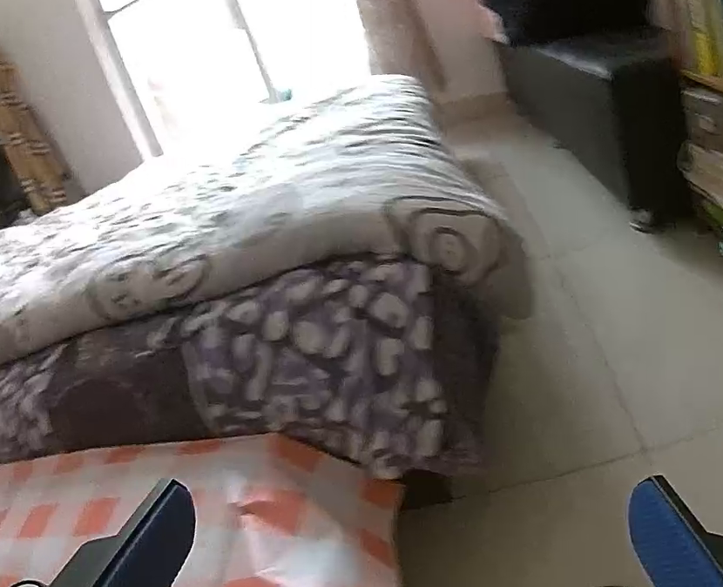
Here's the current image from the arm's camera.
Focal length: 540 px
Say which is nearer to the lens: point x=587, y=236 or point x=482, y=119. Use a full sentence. In the depth comparison of point x=587, y=236 and point x=482, y=119, the closer one is point x=587, y=236.
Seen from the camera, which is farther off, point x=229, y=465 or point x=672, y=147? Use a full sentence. Of the pair point x=229, y=465 and point x=672, y=147, the one farther out is point x=672, y=147.
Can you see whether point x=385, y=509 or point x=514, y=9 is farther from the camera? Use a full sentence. Between point x=385, y=509 and point x=514, y=9, the greater distance from the camera belongs to point x=514, y=9.
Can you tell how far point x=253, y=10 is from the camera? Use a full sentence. In this image, the depth of point x=253, y=10 is roughly 2338 millimetres.
